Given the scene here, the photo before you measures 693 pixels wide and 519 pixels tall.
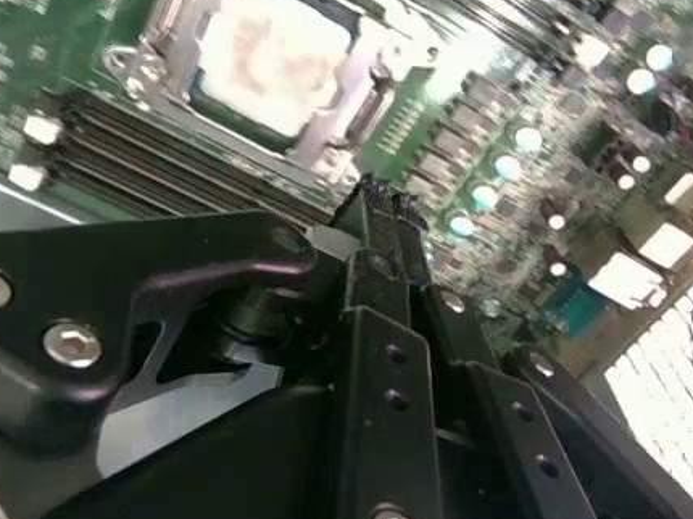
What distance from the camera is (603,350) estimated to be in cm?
25.2

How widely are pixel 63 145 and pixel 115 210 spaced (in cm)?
3.2

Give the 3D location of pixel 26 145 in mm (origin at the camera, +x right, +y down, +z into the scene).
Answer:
(-111, -40, 219)

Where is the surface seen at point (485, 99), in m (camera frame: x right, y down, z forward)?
(0.048, -0.056, 0.222)

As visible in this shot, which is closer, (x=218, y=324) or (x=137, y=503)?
(x=137, y=503)

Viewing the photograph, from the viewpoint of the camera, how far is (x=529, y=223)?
25.5 cm

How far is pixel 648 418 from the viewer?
22.0 centimetres

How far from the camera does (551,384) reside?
112 millimetres

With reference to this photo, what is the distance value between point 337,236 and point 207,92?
0.367 feet

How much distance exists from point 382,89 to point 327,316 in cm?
13.1

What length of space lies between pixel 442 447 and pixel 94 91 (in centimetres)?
19.2

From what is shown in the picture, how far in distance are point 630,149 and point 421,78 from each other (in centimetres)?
8.1

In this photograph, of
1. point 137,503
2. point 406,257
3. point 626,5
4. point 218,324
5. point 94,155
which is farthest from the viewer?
point 94,155

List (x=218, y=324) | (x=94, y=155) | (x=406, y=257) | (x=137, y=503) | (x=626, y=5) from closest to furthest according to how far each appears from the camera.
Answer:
(x=137, y=503) < (x=218, y=324) < (x=406, y=257) < (x=626, y=5) < (x=94, y=155)

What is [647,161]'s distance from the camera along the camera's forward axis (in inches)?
9.01

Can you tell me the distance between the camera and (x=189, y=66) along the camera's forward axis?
0.215 m

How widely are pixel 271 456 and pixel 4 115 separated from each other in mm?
210

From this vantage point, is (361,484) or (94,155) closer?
(361,484)

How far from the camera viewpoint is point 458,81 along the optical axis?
0.224 m

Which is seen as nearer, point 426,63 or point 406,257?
point 406,257

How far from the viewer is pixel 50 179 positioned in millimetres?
234

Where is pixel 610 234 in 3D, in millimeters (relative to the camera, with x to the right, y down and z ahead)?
(99, -9, 241)

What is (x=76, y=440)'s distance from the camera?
0.069 metres
